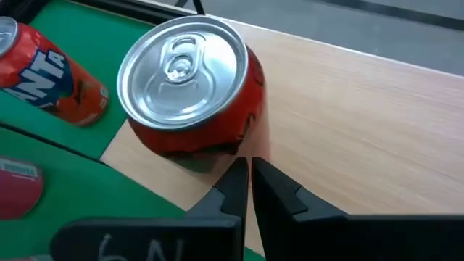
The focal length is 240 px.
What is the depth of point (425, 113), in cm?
18.8
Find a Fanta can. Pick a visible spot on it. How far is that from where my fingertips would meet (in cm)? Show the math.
Where the fingertips would meet: pixel (253, 169), depth ≈ 10.9 cm
Fanta can: pixel (50, 72), depth ≈ 22.4 cm
Forward = object depth − fingertip depth = 22.4 − 10.9 = 11.5 cm
Right of the fingertips ≈ -18.3 cm
Down from the fingertips ≈ -7.3 cm
Distance = √(forward² + right² + down²) = √(11.5² + (-18.3)² + (-7.3)²) = 22.8 cm
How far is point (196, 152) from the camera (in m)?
0.101
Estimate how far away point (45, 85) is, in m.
0.225
